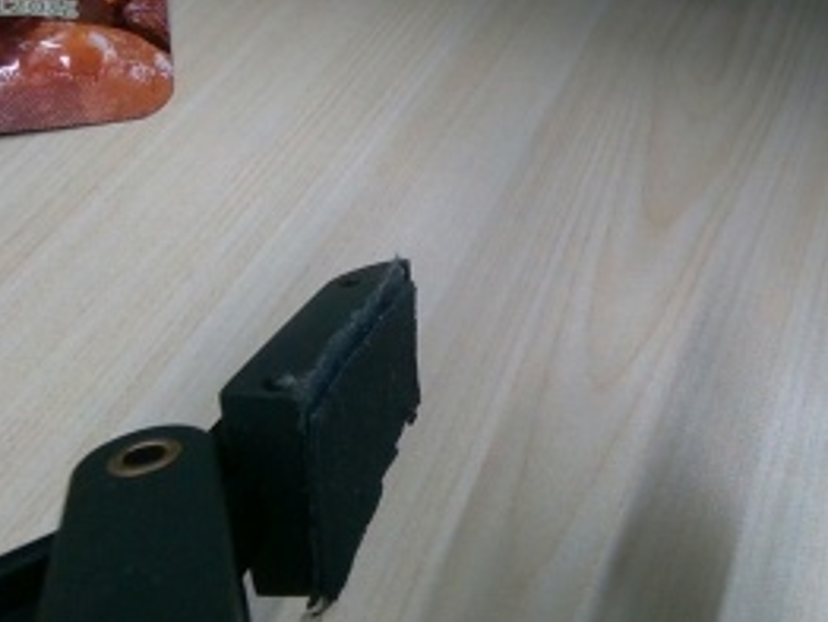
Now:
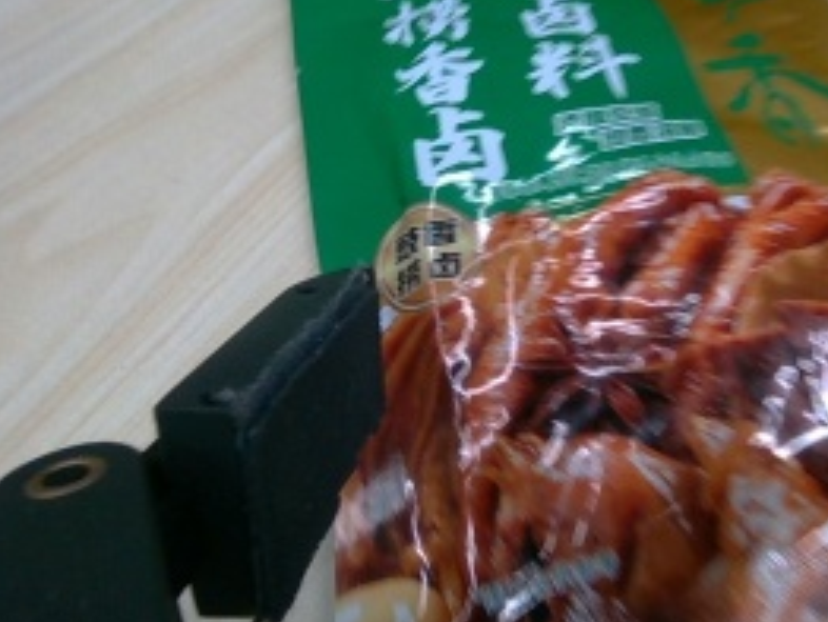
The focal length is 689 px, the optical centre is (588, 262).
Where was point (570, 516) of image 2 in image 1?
hidden
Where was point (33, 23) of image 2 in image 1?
out of view
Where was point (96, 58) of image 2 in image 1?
out of view
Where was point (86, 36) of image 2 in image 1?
out of view
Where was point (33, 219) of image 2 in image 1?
out of view
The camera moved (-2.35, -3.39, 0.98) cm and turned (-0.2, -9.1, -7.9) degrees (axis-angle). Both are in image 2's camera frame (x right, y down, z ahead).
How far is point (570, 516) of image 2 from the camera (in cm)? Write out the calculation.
In image 1: hidden, so can't triangulate
Depth by eye: about 12.3 cm
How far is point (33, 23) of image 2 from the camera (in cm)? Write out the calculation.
In image 1: out of view, so can't triangulate
Depth by eye: about 19.3 cm
